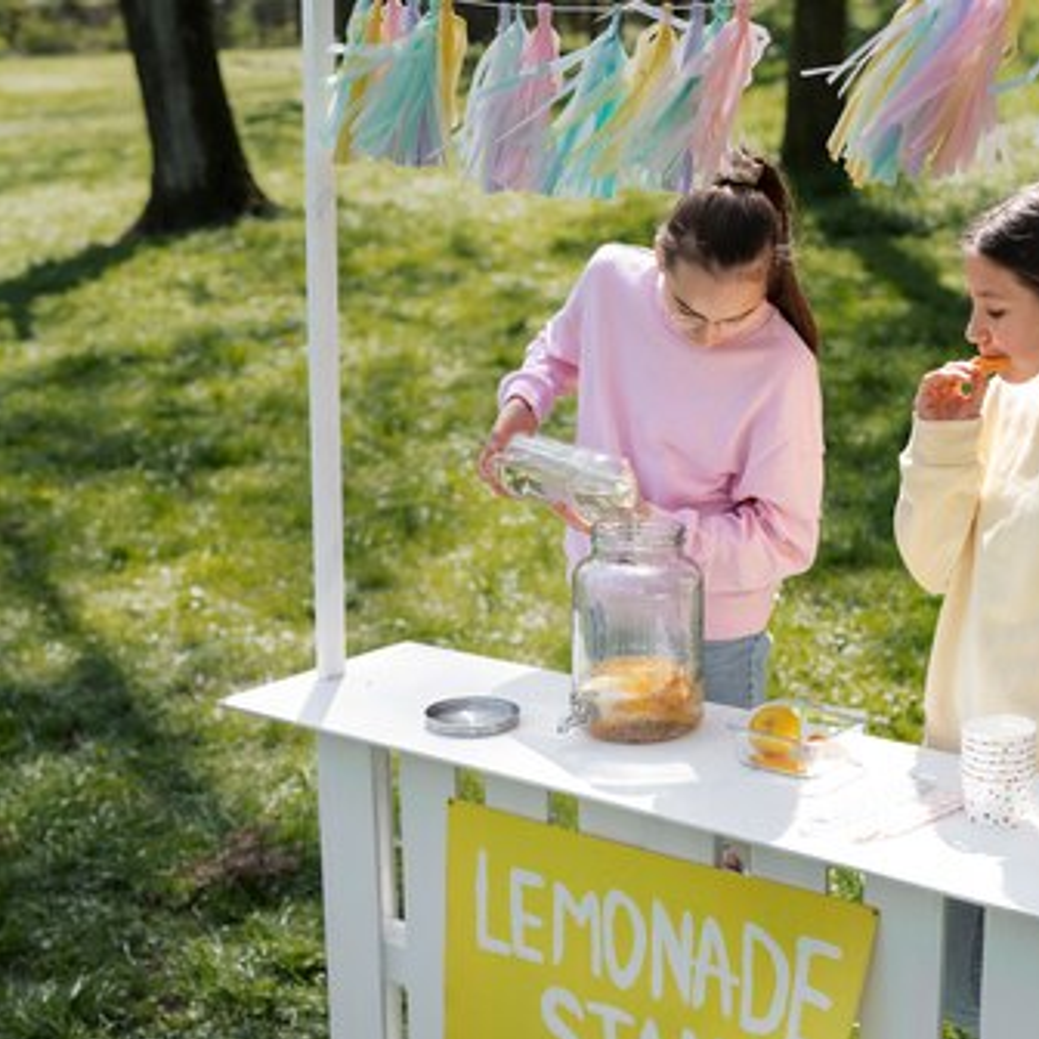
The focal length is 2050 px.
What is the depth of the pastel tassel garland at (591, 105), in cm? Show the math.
Endpoints: (617, 11), (599, 197)
True size ≈ 23.7 cm
Size in the image = √((617 - 599)² + (197 - 11)²) = 187 px
Distance = focal length × true size / size in the image = 2050 × 23.7 / 187 = 259.8 cm
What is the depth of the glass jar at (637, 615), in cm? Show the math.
Endpoints: (637, 515), (637, 744)
True size ≈ 31.7 cm
Size in the image = 744 - 515 = 229 px
Distance = focal length × true size / size in the image = 2050 × 31.7 / 229 = 283.8 cm
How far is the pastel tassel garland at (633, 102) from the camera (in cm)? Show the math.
Endpoints: (671, 8), (604, 176)
True size ≈ 22.5 cm
Size in the image = √((671 - 604)² + (176 - 8)²) = 181 px
Distance = focal length × true size / size in the image = 2050 × 22.5 / 181 = 254.8 cm
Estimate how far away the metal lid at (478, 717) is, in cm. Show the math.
Endpoints: (424, 717), (520, 717)
True size ≈ 13.6 cm
Size in the image = 520 - 424 = 96 px
Distance = focal length × true size / size in the image = 2050 × 13.6 / 96 = 290.4 cm
